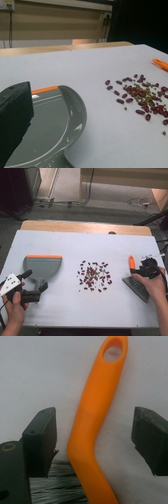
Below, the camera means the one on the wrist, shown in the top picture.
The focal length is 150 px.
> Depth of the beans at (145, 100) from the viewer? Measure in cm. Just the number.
29.9
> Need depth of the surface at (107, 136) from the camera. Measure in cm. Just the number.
21.2
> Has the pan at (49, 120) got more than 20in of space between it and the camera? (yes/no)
no
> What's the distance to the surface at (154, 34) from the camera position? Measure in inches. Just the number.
44.9
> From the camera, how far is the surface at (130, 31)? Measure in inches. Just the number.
54.0
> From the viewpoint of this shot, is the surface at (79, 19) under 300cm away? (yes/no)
yes
